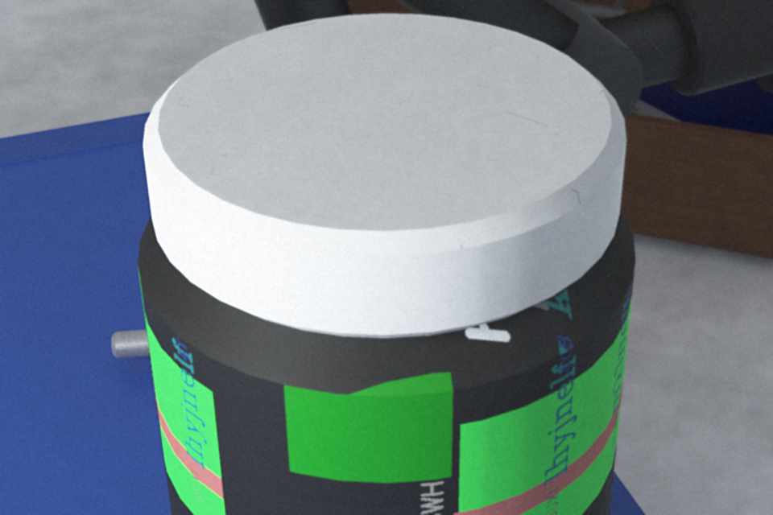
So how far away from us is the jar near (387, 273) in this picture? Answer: 160 mm.
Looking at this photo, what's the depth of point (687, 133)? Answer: 1254 mm.
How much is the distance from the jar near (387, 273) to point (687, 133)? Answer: 1131 mm.
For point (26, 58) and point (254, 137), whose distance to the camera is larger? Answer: Point (26, 58).
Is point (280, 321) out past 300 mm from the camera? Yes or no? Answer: No.
